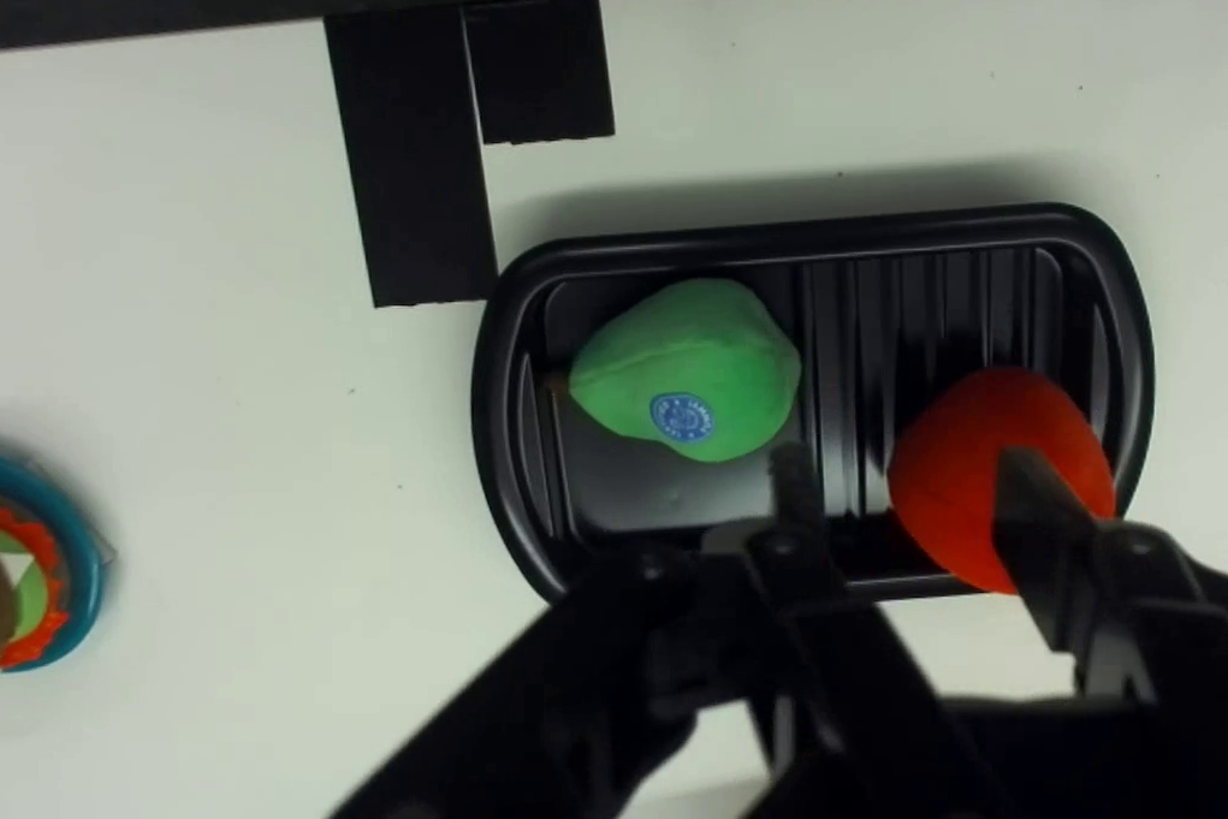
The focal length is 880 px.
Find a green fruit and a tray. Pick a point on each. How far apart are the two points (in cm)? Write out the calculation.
Green fruit: pixel (700, 363), depth ≈ 28.9 cm
Tray: pixel (810, 239), depth ≈ 31.6 cm
Difference in the image plane ≈ 5.9 cm
Depth difference = 31.6 - 28.9 = 2.7 cm
Distance = √(difference in the image plane² + depth difference²) = √(5.9² + 2.7²) = 6.5 cm
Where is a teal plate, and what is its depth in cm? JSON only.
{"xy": [85, 585], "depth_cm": 35.5}
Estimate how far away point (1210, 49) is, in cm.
33.1
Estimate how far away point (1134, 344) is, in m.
0.328
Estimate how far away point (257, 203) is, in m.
0.335
